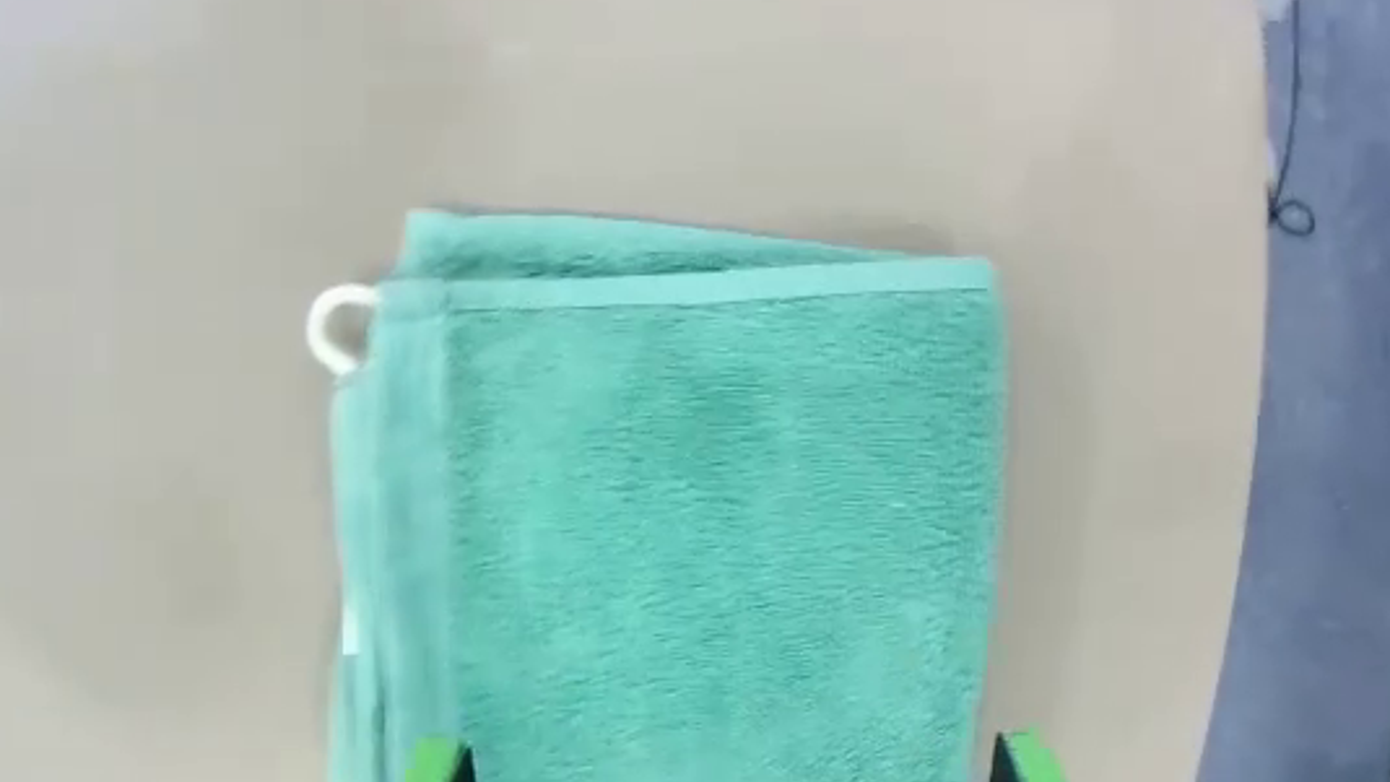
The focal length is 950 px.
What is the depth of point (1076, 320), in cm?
25.0
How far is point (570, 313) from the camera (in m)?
0.242
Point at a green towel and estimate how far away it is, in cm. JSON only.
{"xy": [671, 474], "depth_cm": 24.1}
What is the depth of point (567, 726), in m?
0.242
